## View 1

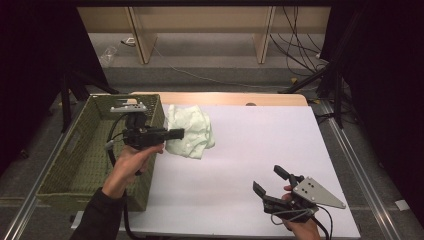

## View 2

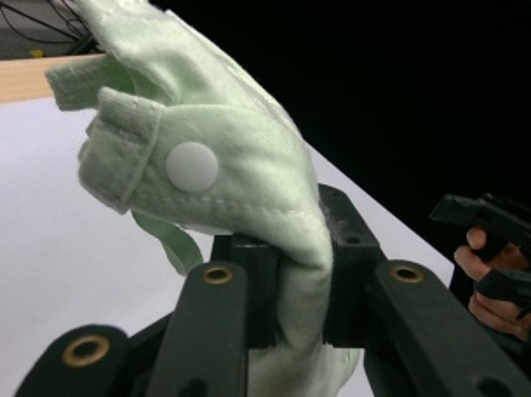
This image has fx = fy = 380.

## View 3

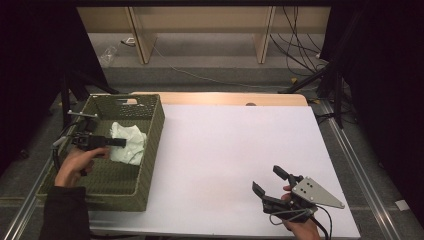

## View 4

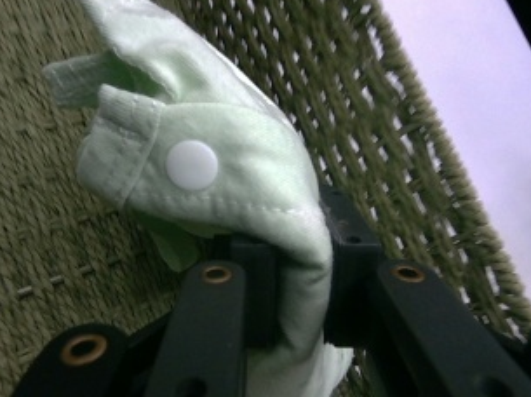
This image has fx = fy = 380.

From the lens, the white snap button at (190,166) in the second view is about 80 millimeters away.
